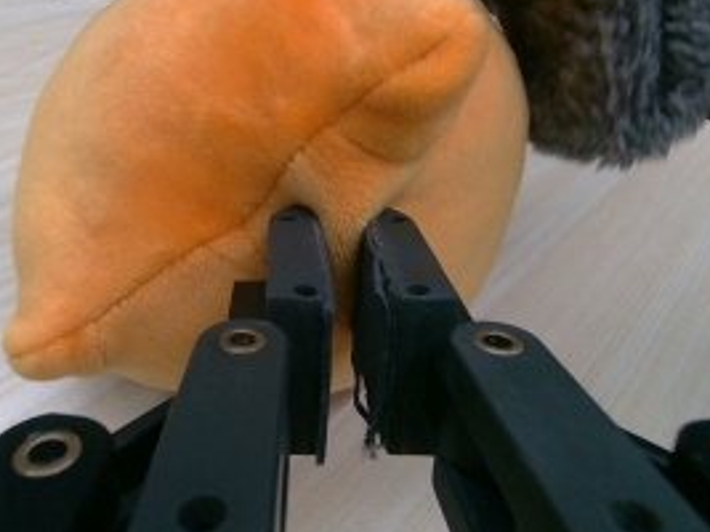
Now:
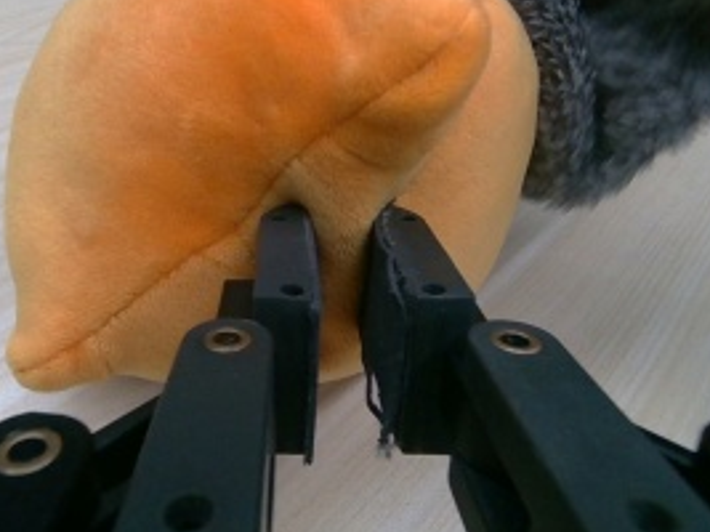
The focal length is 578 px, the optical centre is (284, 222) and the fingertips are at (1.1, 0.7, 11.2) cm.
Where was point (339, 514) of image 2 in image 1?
[326, 518]
